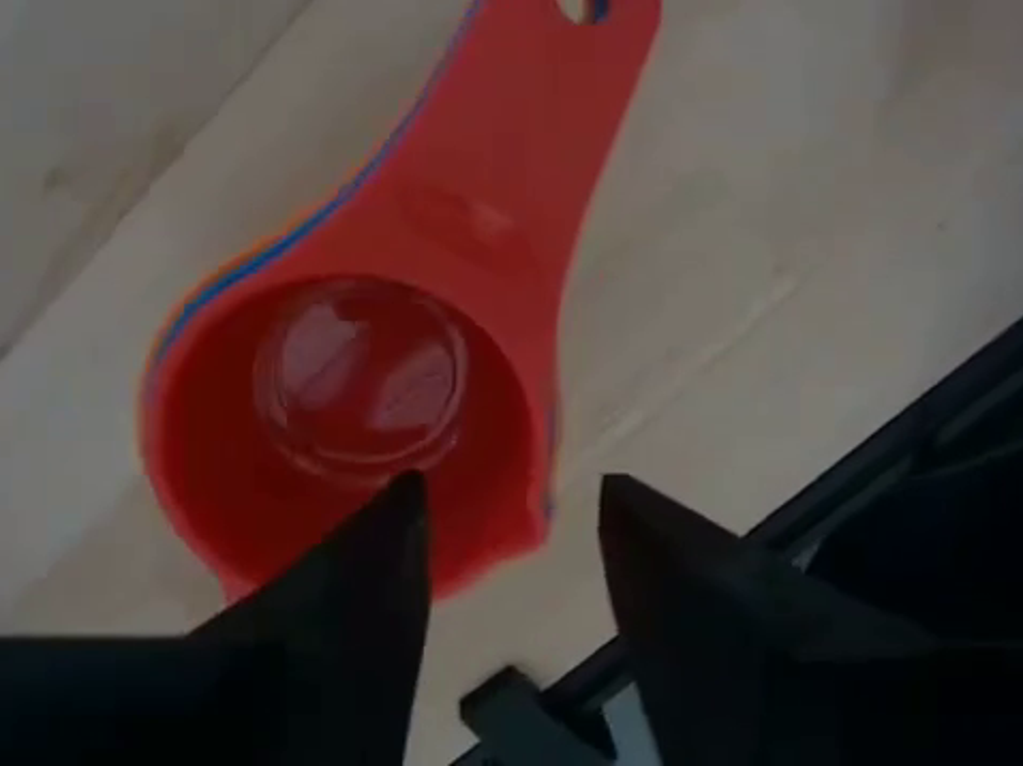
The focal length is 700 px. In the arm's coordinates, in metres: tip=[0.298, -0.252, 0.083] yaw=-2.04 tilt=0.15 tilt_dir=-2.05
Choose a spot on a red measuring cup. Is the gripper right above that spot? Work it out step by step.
Red measuring cup: pixel (356, 360)
Spot straight below the gripper: (489, 430)
Error right in the picture ~ -0.026 m
Error up in the picture ~ 0.009 m
Picture right, in the arm's axes = (cos(yaw), sin(yaw)) = (cos(-2.04), sin(-2.04)) = (-0.452, -0.892)
Picture up, in the arm's axes = (-sin(yaw), cos(yaw)) = (0.892, -0.452)
Move = error right * picture right + error up * picture up = -0.026 * (-0.452, -0.892) + 0.009 * (0.892, -0.452) = (0.020, 0.019) m
Target = tip + move = (0.298, -0.252) + (0.020, 0.019) = (0.318, -0.233) m
Length of the move = sqrt(0.020**2 + 0.019**2) = 0.028 m
Lined up (within 0.02 m)? 0.028 >= 0.02, so no
